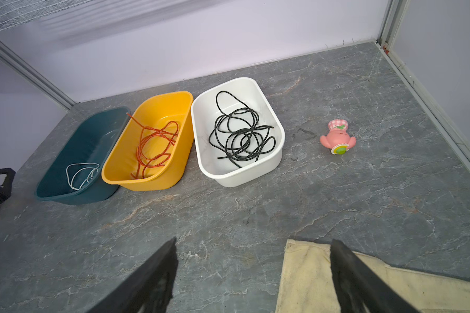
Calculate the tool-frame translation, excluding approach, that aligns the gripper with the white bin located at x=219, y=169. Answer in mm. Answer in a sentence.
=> Move 66 mm left and 114 mm down.
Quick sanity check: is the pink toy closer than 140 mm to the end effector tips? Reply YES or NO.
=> NO
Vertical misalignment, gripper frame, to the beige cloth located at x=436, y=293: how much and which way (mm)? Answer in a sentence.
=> That's 143 mm down, gripper frame.
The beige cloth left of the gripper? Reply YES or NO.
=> NO
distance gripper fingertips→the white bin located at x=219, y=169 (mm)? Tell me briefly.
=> approx 285 mm
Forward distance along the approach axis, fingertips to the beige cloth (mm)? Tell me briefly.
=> Roughly 47 mm.
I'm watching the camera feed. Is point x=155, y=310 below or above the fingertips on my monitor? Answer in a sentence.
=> In the picture, point x=155, y=310 is below the fingertips.
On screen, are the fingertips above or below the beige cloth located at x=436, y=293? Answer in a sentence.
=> The fingertips appear above the beige cloth located at x=436, y=293 in the photo.
